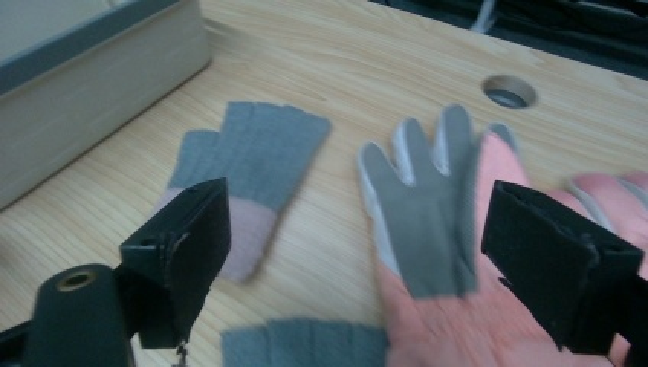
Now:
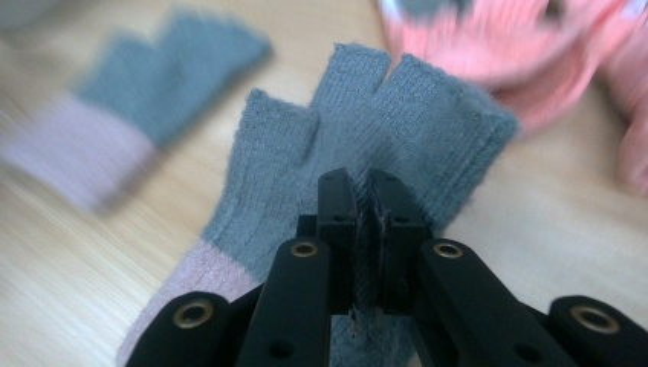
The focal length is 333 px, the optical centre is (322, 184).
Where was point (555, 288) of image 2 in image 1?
out of view
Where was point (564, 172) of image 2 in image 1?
out of view
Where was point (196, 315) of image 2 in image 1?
on the gripper
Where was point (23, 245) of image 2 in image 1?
out of view
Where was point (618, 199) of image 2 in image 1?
out of view
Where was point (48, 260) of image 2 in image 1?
out of view
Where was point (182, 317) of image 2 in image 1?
on the gripper
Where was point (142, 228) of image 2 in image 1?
out of view
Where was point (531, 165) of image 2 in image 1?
out of view
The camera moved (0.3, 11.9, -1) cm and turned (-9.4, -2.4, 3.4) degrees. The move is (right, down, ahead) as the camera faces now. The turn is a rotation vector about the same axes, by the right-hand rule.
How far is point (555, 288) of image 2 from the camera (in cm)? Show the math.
Match in image 1: out of view, so can't triangulate
Depth ≈ 14.6 cm
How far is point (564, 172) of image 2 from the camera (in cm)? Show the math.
Match in image 1: out of view, so can't triangulate
Depth ≈ 16.9 cm
